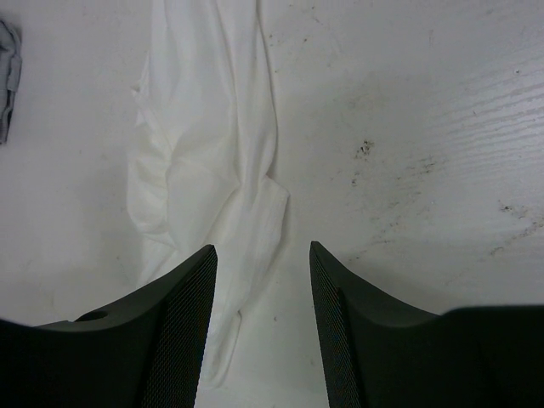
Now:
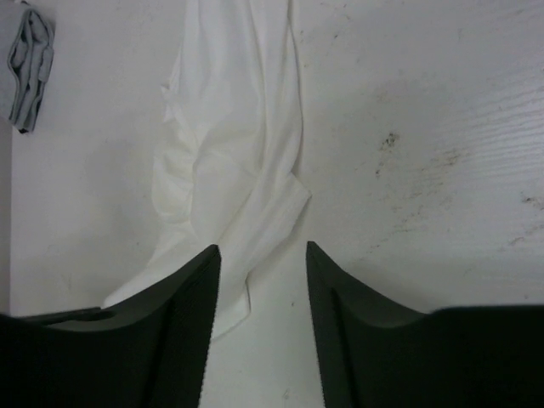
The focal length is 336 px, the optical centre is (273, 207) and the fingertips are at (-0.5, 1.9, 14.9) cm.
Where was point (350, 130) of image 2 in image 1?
[324, 137]
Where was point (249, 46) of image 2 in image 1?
[218, 46]
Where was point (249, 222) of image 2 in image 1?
[228, 231]
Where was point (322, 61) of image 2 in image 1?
[293, 65]
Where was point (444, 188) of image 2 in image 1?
[422, 197]
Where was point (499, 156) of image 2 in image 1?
[475, 163]
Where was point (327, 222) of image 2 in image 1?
[306, 233]
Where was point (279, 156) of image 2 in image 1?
[258, 160]
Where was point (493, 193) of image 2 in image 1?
[470, 202]
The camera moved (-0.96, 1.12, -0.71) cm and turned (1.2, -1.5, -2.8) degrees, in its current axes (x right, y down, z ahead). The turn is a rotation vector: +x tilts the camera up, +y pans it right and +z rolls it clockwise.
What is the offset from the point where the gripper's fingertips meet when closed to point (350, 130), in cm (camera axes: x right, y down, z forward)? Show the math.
In image 1: (324, 137)
Lens distortion: small
With the camera's turn undone = (324, 137) rotated by (-1.2, 1.5, 2.8) degrees = (336, 147)
Shift in y = 147 - 130 = 17 px
Pixels from centre = 147 - 207 = -60 px
Depth = (focal length × move down - pixels from centre × move ahead) / shift = (336 × 1.12 - (-60) × (-0.71)) / 17 = (376.32 - 42.6) / 17 = 333.72 / 17 = 19.6 cm
Right of the camera = (x - centre x) × depth / focal length = (350 - 273) × 19.6 / 336 = 4.5 cm
Down from the camera = (y - centre y) × depth / focal length = (130 - 207) × 19.6 / 336 = -4.5 cm
From the fingertips = (right, down, depth) - fingertips = (4.5, -4.5, 19.6) - (-0.5, 1.9, 14.9) = (5.0, -6.4, 4.7) cm
Between the fingers? no
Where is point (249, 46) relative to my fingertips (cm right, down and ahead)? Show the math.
In image 1: (218, 46)
Lens distortion: small
With the camera's turn undone = (218, 46) rotated by (-1.2, 1.5, 2.8) degrees = (235, 53)
Shift in x = 235 - 249 = -14 px
Pixels from centre = 235 - 273 = -38 px
Depth = (focal length × move right - pixels from centre × move ahead) / shift = (336 × (-0.96) - (-38) × (-0.71)) / (-14) = (-322.56 - 26.98) / (-14) = -349.54 / (-14) = 25.0 cm
Right of the camera = (x - centre x) × depth / focal length = (249 - 273) × 25.0 / 336 = -1.8 cm
Down from the camera = (y - centre y) × depth / focal length = (46 - 207) × 25.0 / 336 = -12.0 cm
From the fingertips = (right, down, depth) - fingertips = (-1.8, -12.0, 25.0) - (-0.5, 1.9, 14.9) = (-1.3, -13.9, 10.1) cm
Between the fingers? no
